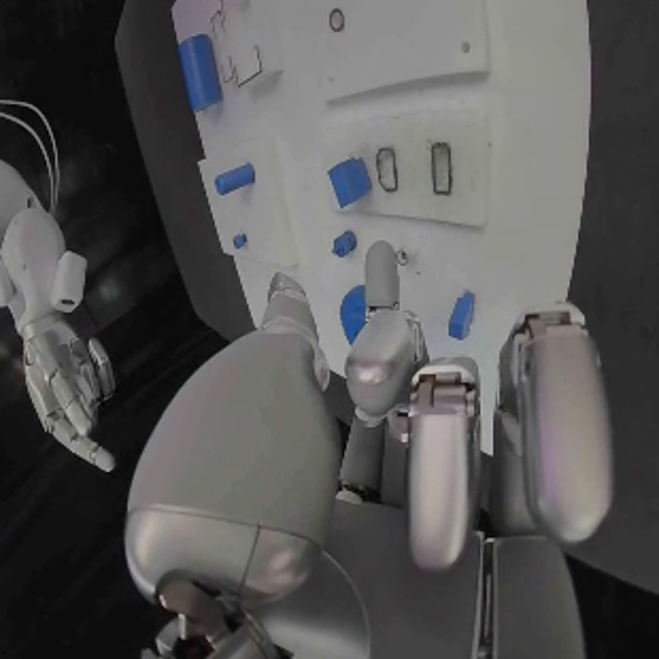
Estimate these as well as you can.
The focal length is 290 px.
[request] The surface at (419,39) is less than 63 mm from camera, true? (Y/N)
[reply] N
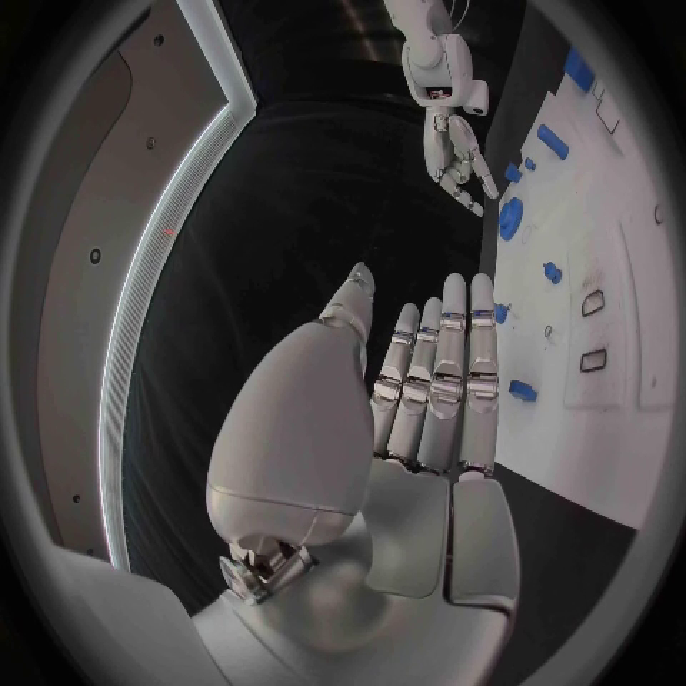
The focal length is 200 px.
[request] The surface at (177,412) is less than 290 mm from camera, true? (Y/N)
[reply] N
